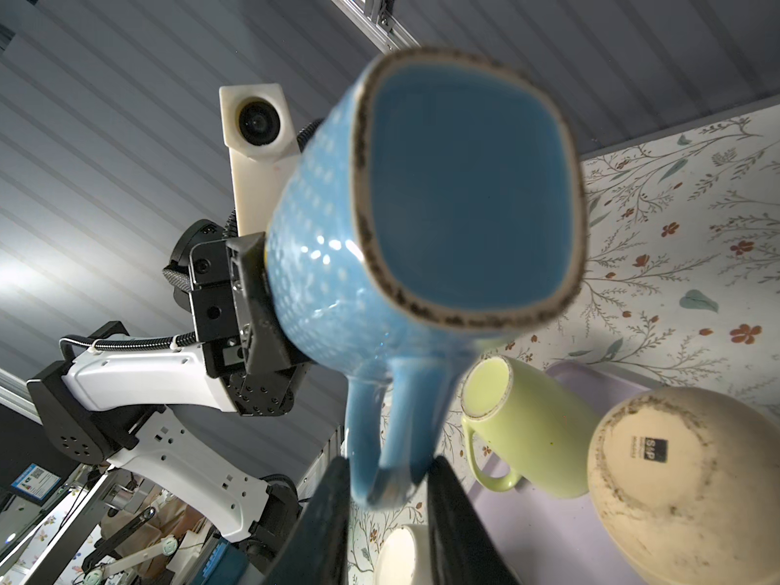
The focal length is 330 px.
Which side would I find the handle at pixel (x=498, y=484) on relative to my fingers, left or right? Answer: Right
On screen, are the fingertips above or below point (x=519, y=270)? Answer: Below
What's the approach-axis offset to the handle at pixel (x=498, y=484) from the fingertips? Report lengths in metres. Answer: 0.135 m
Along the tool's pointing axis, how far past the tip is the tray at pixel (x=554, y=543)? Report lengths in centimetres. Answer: 8.3 cm
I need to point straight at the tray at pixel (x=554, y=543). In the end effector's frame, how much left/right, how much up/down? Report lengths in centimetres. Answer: 13.3 cm to the right, 20.2 cm down
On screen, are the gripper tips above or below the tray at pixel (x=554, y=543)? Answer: Above
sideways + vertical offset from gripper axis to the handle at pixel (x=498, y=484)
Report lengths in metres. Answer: 0.106 m to the right, 0.210 m down
